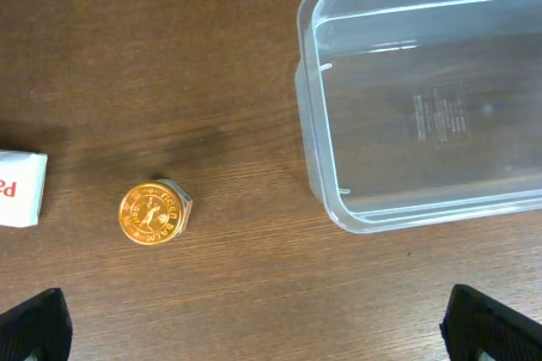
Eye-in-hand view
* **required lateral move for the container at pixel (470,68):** right
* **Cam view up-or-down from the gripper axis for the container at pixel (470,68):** up
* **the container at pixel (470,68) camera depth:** 0.308 m
